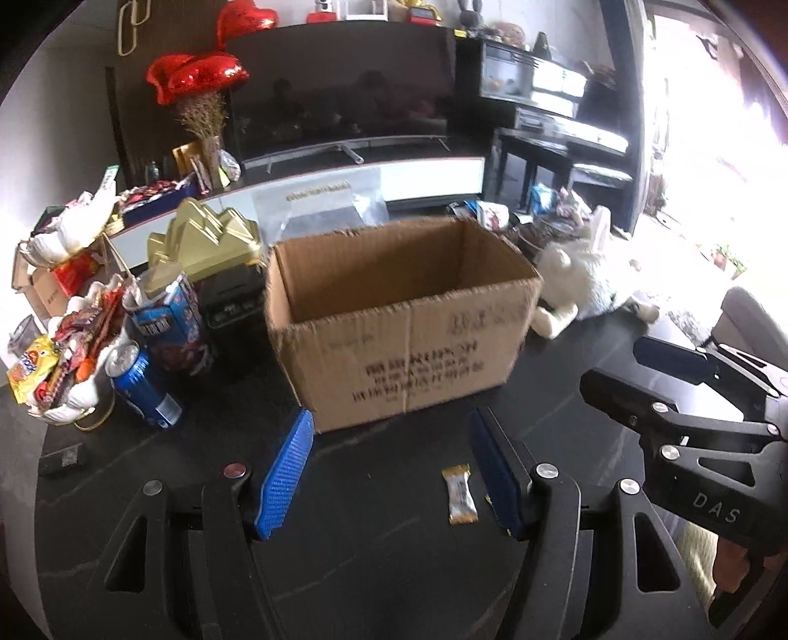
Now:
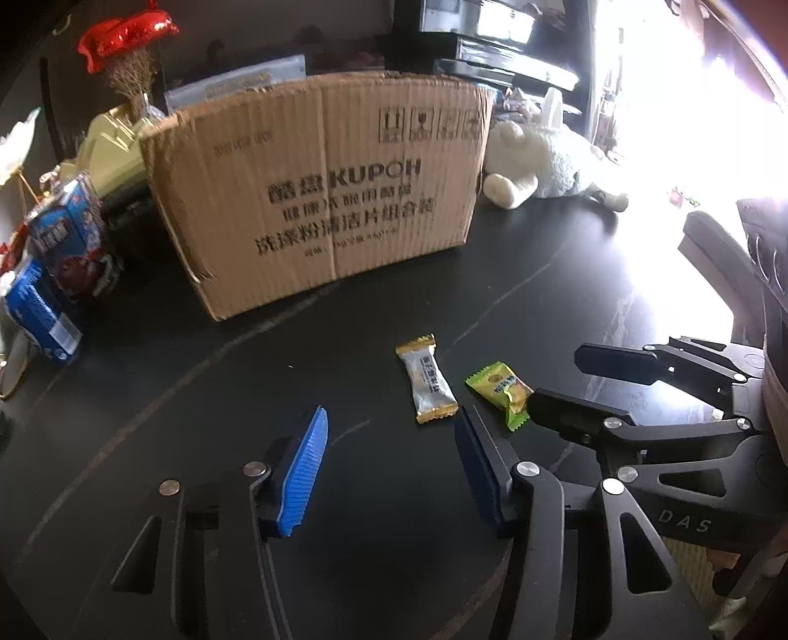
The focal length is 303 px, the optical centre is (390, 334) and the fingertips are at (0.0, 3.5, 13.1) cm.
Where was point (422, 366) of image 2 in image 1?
[458, 488]
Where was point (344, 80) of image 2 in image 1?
[428, 298]
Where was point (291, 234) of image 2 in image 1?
[378, 390]
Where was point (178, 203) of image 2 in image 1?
[299, 372]
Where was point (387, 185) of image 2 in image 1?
[450, 359]
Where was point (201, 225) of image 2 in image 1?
[315, 386]
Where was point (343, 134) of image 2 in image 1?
[423, 333]
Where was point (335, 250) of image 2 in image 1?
[408, 397]
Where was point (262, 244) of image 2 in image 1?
[357, 396]
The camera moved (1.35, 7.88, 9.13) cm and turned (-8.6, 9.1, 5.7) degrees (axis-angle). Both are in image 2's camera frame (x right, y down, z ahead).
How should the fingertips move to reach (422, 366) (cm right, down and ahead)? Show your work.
Match in image 1: (458, 488)
Lens distortion: too large to triangulate
Depth by eye ≈ 18.8 cm
Right of the camera = (x - centre x) * depth / focal length = (422 - 390) * 18.8 / 303 = 2.0 cm
Down from the camera = (y - centre y) * depth / focal length = (366 - 334) * 18.8 / 303 = 2.0 cm
Offset = (right, down, depth) - fingertips = (2.0, 2.0, 18.8) - (0.0, 3.5, 13.1) = (2.0, -1.5, 5.7) cm
If I closed now, would that point be between the fingertips? no
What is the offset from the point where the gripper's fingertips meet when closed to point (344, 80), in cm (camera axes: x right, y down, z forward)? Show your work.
Match in image 1: (428, 298)
Lens distortion: too large to triangulate
Depth by eye ≈ 11.9 cm
Right of the camera ≈ -2.5 cm
Down from the camera ≈ -13.8 cm
Offset = (right, down, depth) - fingertips = (-2.5, -13.8, 11.9) - (0.0, 3.5, 13.1) = (-2.5, -17.3, -1.2) cm
If I closed now, would that point be between the fingertips? no
